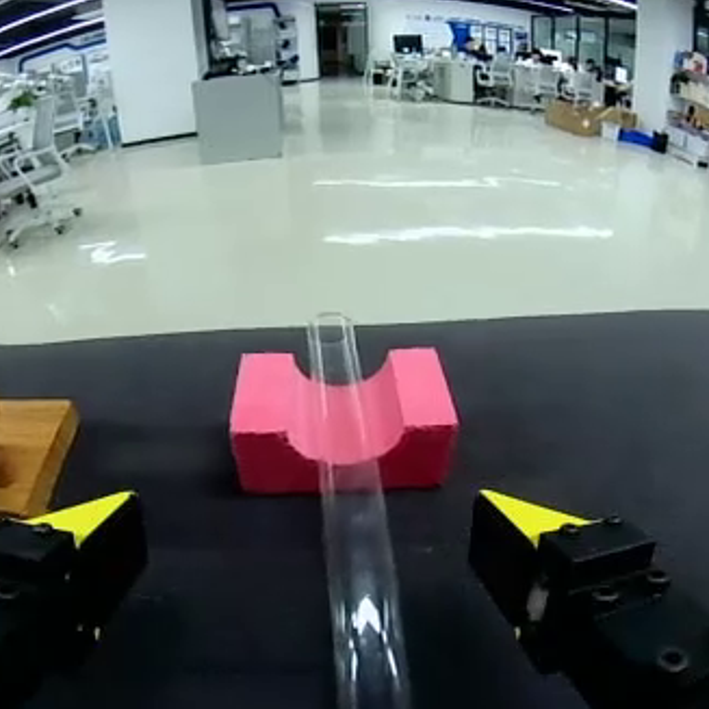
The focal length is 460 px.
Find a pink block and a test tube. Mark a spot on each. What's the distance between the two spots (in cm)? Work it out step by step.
Pink block: at (408, 408), depth ≈ 15.7 cm
Test tube: at (361, 629), depth ≈ 12.0 cm
Offset across the image ≈ 6.8 cm
Depth offset = 15.7 − 12.0 = 3.7 cm
Straight-line distance = √(offset across the image² + depth offset²) = √(6.8² + 3.7²) = 7.7 cm
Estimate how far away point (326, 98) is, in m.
5.007
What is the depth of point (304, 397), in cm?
17.0
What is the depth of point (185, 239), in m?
2.395
